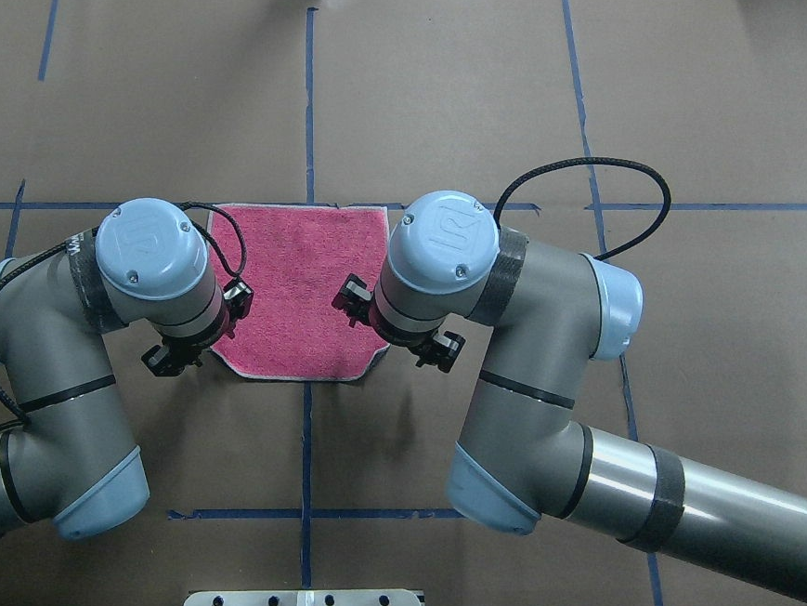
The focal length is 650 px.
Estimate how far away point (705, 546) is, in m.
0.47
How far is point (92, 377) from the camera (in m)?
0.50
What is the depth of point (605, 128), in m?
0.94
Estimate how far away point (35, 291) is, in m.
0.49
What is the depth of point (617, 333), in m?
0.48
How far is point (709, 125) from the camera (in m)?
0.94
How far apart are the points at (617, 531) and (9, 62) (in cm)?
99.7
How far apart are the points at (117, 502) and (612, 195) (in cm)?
74.8
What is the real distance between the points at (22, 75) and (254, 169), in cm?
38.7
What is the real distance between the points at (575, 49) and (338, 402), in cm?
65.1
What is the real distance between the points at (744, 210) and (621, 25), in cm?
34.4
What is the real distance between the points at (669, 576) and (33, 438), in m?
0.69
